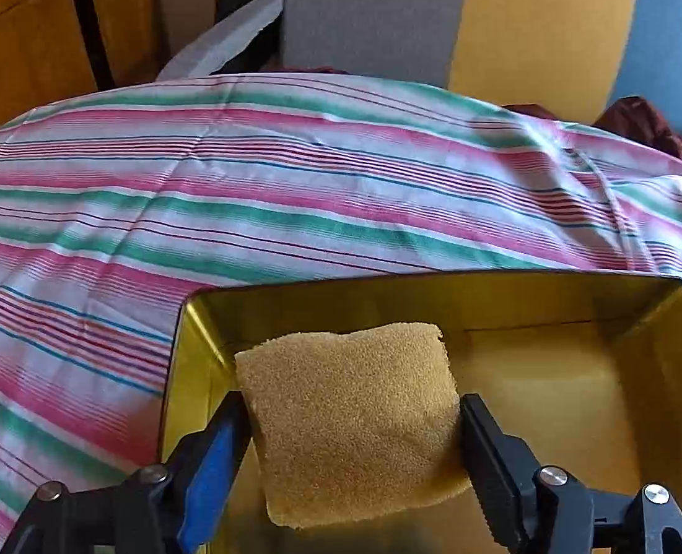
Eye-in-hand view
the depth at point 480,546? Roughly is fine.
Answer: ~13 cm
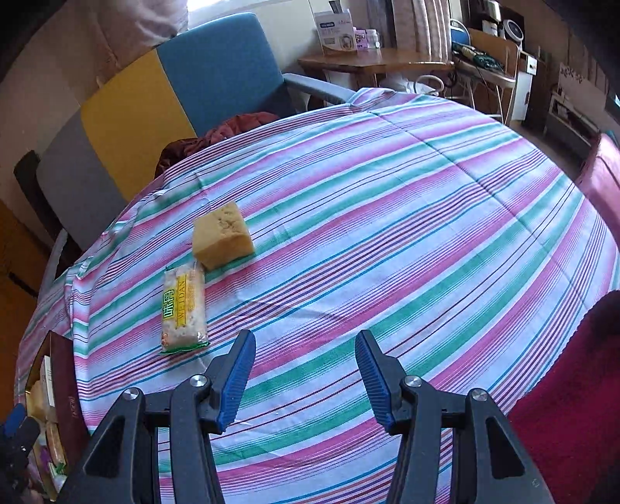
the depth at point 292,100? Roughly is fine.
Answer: ~73 cm
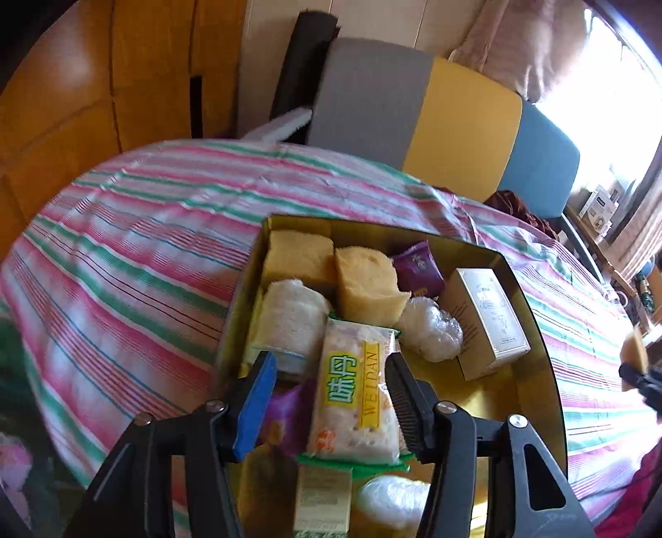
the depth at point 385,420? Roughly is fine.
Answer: ~13 cm
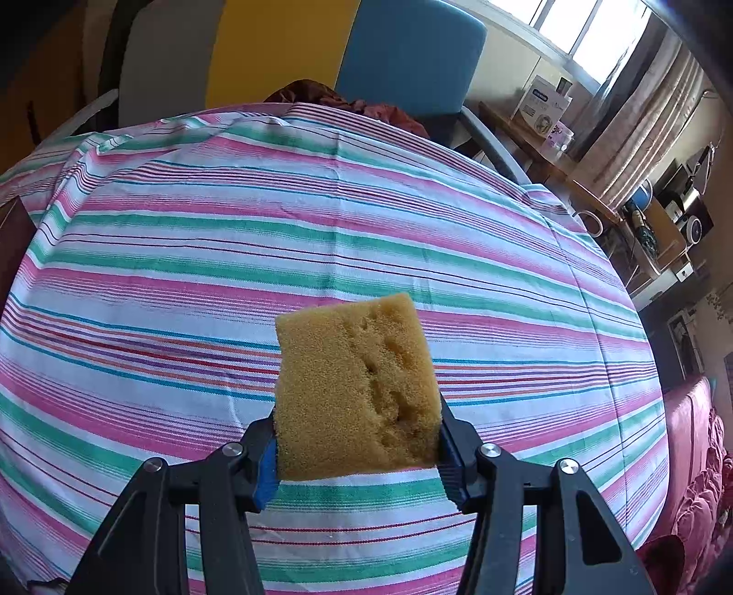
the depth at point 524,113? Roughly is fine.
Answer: ~67 cm
